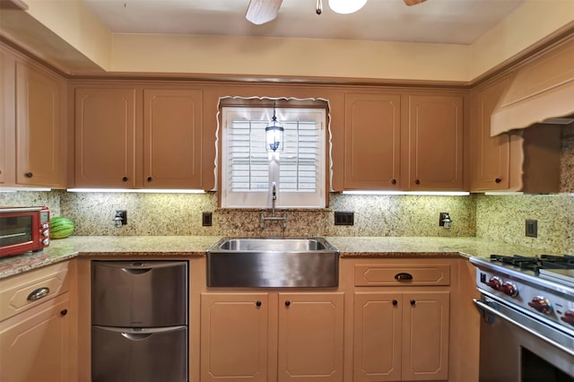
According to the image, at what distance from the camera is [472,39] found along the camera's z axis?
83.2 inches

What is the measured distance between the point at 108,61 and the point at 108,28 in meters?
0.25

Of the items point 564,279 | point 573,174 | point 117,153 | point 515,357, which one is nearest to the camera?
point 564,279

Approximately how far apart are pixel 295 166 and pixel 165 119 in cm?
109

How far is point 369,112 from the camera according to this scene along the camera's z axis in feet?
6.91

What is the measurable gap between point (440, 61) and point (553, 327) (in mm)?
1951

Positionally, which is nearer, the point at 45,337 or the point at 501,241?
the point at 45,337

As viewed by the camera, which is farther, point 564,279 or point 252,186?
point 252,186

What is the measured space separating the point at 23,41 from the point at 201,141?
1185mm

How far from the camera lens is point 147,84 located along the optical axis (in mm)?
2037

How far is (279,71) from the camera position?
2102 mm

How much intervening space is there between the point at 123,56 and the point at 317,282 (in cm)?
223

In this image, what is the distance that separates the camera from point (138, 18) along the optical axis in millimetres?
1905

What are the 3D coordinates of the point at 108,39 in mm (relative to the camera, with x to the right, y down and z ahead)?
(-1366, -1161, 2021)

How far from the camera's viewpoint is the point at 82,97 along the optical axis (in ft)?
6.62

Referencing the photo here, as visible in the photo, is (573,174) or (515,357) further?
(573,174)

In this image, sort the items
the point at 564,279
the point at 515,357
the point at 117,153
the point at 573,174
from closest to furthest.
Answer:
the point at 564,279
the point at 515,357
the point at 573,174
the point at 117,153

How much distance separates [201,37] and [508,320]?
272cm

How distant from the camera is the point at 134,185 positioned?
204 centimetres

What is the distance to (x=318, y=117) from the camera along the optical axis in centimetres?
228

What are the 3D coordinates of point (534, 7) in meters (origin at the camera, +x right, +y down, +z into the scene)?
(1.54, -1.14, 1.65)

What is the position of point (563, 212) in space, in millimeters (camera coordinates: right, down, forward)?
(1738, 138, 1663)

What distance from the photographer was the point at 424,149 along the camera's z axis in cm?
212
